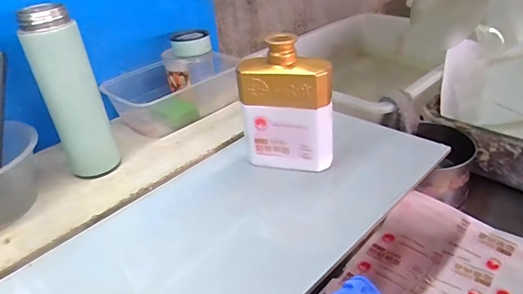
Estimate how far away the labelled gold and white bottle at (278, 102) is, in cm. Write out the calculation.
Endpoints: (286, 33), (286, 169)
Real span ≈ 16.7 cm
Apparent span = 169 - 33 = 136 px
Focal length ≈ 400 px
Distance = focal length * real span / apparent span = 400 * 16.7 / 136 = 49.1 cm
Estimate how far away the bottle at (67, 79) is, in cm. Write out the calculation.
Endpoints: (36, 4), (105, 174)
Real span ≈ 22.6 cm
Apparent span = sqrt((105 - 36)^2 + (174 - 4)^2) = 183 px
Distance = focal length * real span / apparent span = 400 * 22.6 / 183 = 49.4 cm
